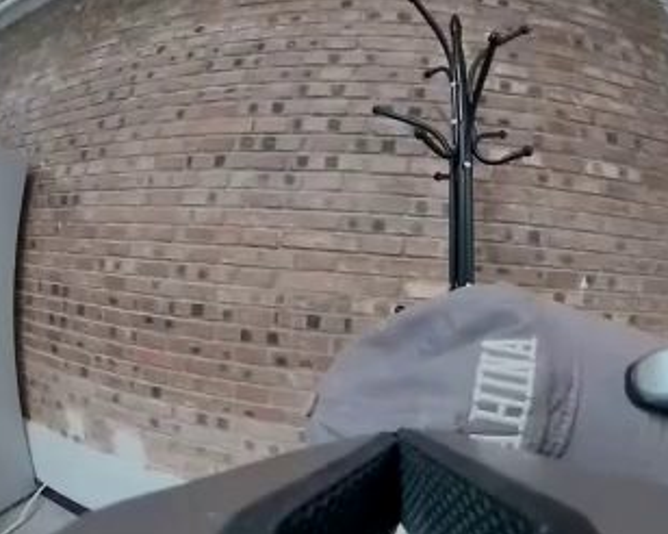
Between point <148, 422> and the stand near <456, 148>, the object deeper in the scene is point <148, 422>.
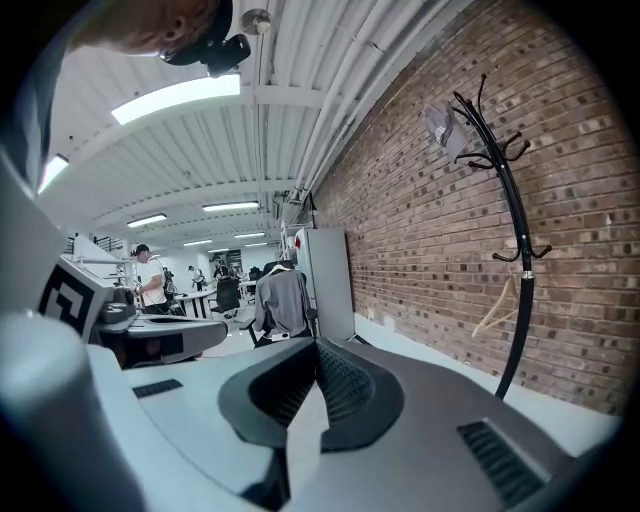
Between point <209, 229> and point <400, 171>, the object deeper in the scene is point <209, 229>.
